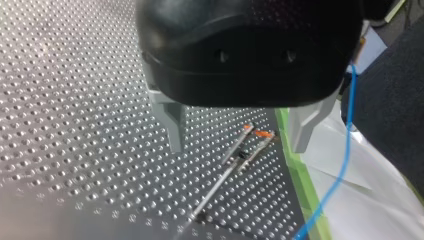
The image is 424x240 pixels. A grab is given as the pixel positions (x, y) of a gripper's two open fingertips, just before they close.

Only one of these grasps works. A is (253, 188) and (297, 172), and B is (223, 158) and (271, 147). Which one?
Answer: B

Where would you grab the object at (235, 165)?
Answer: [[222, 142], [269, 157]]

